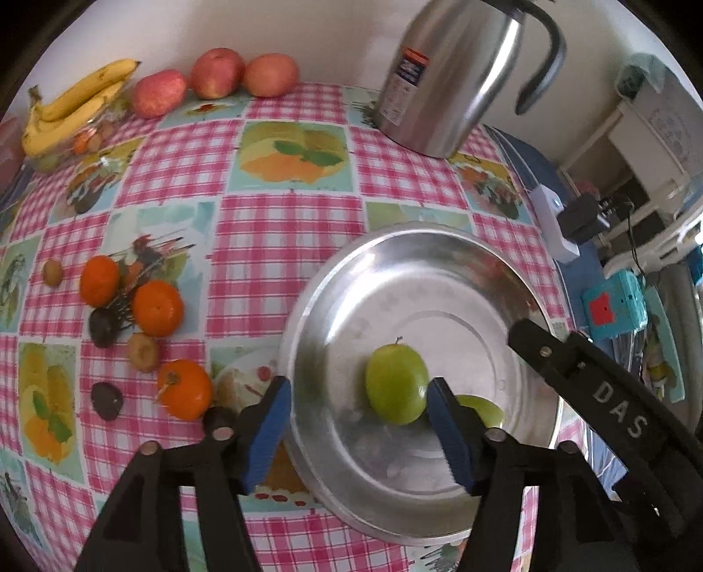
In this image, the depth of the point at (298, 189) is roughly 8.4 in.
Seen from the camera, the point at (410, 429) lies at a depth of 6.9 in.
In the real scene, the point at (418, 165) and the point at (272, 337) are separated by 9.4 in, point to point.
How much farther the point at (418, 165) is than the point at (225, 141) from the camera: 2.1 in.
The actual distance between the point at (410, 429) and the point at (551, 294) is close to 9.2 in.
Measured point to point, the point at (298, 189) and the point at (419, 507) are 10.6 in apart.
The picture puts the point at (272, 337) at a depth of 6.8 in.
